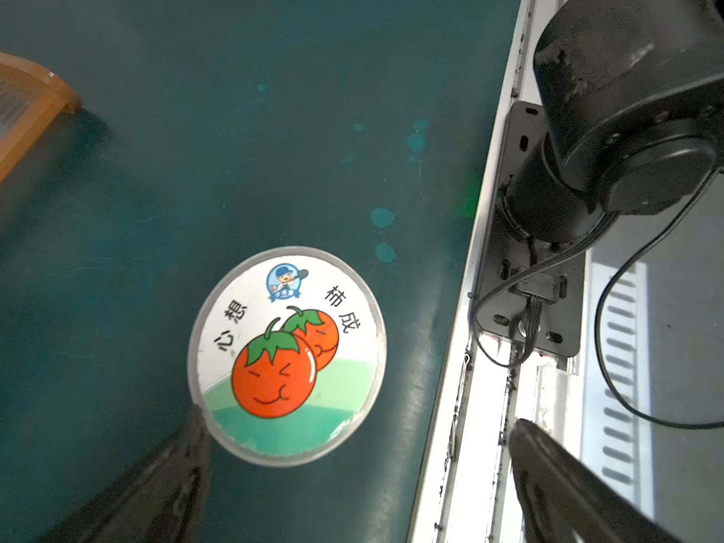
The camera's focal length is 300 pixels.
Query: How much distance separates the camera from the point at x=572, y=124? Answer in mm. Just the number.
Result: 128
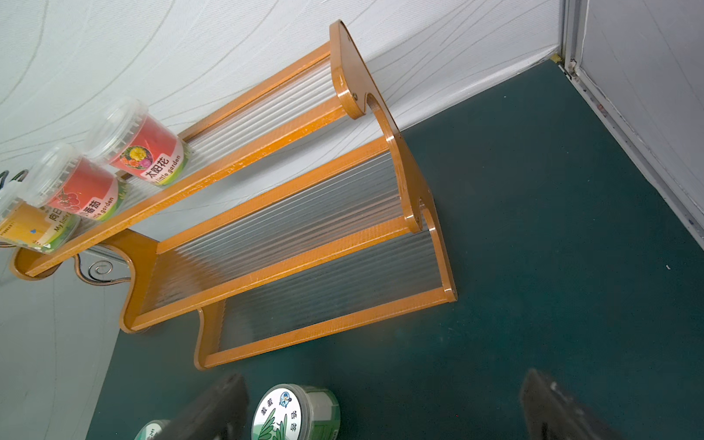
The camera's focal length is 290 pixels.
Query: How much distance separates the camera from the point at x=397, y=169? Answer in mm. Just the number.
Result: 344
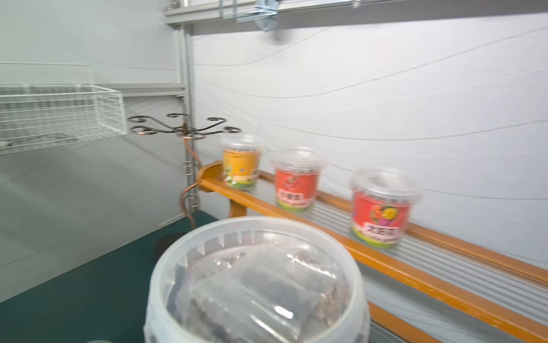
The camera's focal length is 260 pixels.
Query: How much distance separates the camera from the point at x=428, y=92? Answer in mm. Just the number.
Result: 481
